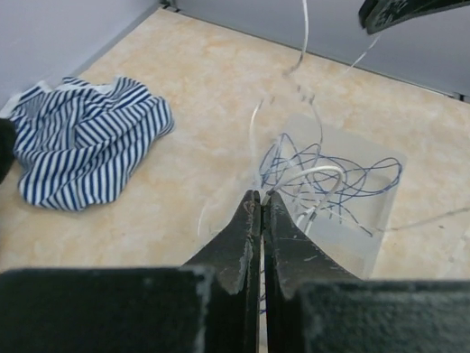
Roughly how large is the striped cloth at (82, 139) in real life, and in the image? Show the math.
Actual size ≈ 20.6 cm
Edges: (18, 158), (170, 115)
Size in pixels = √((170 - 18)² + (158 - 115)²) = 158 px
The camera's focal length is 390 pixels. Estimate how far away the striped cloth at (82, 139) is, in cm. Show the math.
Distance from the camera = focal length × actual size / size in pixels = 390 × 20.6 / 158 = 50.8 cm
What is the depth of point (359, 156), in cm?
58.6
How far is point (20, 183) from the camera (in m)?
0.480
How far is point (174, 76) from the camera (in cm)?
68.1
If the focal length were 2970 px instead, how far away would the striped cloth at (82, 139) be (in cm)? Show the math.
Distance from the camera = focal length × actual size / size in pixels = 2970 × 20.6 / 158 = 387.2 cm
